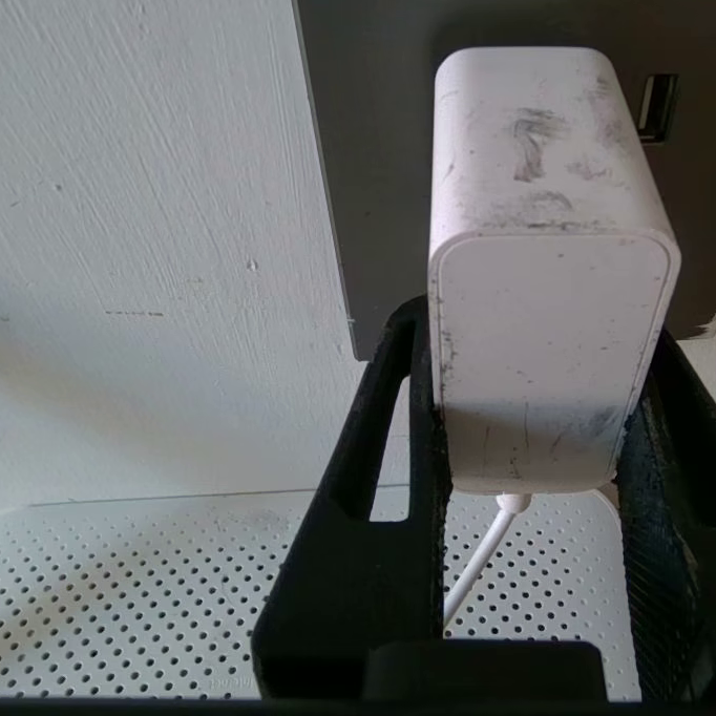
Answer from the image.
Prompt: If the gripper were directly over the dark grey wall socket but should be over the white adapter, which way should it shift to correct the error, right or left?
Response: Left.

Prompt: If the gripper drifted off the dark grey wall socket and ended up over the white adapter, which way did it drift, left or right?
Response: Left.

